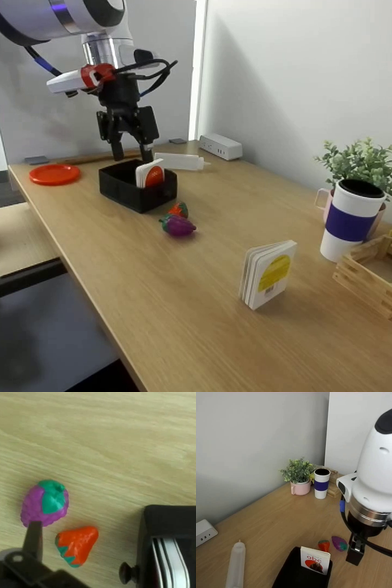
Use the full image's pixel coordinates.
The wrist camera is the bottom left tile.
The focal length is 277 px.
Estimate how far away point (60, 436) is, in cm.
30.2
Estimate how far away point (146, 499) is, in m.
0.31
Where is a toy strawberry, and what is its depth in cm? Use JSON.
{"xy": [77, 545], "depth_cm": 31.0}
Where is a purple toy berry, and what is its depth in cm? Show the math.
Pixel: (34, 508)
Edges: (44, 479), (45, 526)
Size in the image = √((45 - 44)² + (526 - 479)²) = 47 px
Physical size ≈ 5.2 cm
Depth = focal length · physical size / size in the image = 277 · 5.2 / 47 = 30.6 cm
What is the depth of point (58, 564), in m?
0.37
